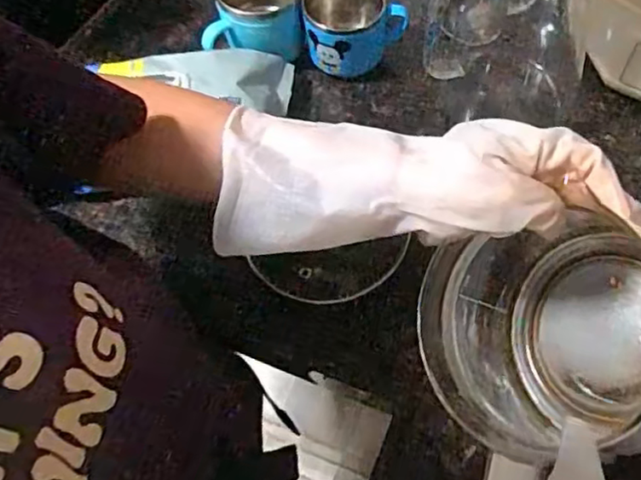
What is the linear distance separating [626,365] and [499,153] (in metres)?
0.215

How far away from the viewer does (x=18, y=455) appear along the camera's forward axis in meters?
0.241

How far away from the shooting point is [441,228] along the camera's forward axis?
1.109 feet

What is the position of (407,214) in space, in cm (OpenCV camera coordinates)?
(5.0, -1.5, 34.2)

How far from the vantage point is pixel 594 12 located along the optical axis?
53.4cm

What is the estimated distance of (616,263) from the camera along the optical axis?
43.8 centimetres

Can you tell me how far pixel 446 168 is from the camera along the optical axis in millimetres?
330

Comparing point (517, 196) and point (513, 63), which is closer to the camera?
point (517, 196)

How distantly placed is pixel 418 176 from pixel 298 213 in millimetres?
69

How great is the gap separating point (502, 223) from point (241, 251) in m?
0.157

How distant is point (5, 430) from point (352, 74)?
46.6 cm

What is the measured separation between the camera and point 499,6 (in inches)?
22.84

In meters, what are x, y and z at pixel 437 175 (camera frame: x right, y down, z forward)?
(0.066, -0.036, 0.331)

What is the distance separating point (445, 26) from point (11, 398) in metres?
0.518

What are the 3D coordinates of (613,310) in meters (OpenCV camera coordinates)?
(0.219, 0.052, 0.440)

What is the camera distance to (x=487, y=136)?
33.2 cm

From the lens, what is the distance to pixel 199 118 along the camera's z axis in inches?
15.15

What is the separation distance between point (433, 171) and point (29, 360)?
0.647ft

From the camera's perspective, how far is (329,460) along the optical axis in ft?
3.946
